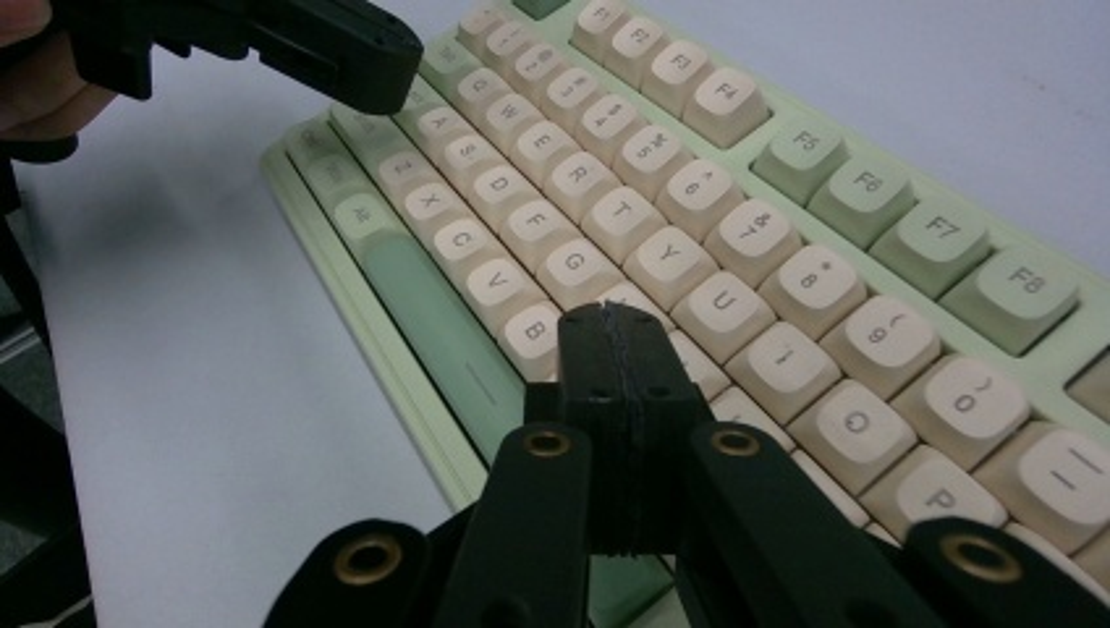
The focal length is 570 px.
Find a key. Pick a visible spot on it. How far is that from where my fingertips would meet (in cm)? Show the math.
Where the fingertips would meet: pixel (599, 346), depth ≈ 11.2 cm
Key: pixel (964, 406), depth ≈ 10.9 cm
Ahead = object depth - fingertip depth = 10.9 - 11.2 = -0.3 cm
Right of the fingertips ≈ 7.0 cm
Down from the fingertips ≈ 1.1 cm
Total distance = √(ahead² + right² + down²) = √((-0.3)² + 7.0² + 1.1²) = 7.1 cm
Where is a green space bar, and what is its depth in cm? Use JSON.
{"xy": [480, 385], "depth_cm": 13.5}
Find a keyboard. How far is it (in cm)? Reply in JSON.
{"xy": [595, 168], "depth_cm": 16.1}
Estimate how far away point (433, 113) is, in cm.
18.8
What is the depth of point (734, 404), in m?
0.121
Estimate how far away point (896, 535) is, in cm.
10.6
